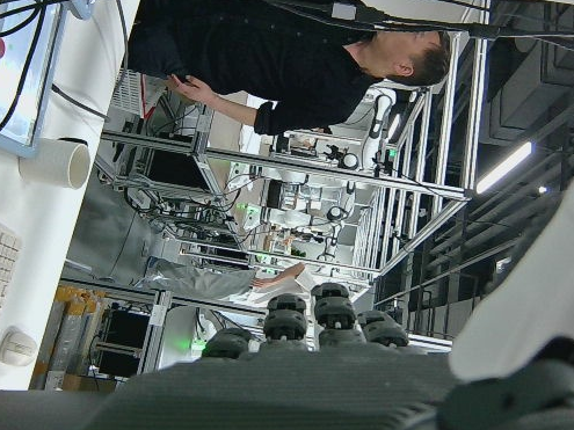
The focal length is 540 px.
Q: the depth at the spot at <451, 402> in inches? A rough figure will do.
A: 4 inches
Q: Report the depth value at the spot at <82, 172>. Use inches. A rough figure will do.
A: 40 inches
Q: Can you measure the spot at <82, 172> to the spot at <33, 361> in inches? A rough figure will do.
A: 16 inches
